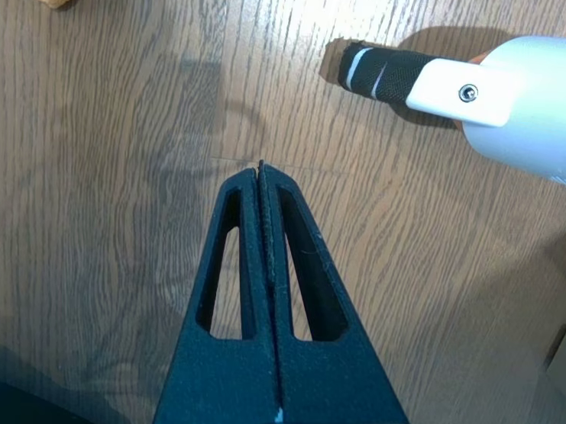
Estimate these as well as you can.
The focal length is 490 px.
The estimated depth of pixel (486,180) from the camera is 45.1 cm.
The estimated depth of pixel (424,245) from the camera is 46.8 cm.
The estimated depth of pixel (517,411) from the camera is 55.5 cm.
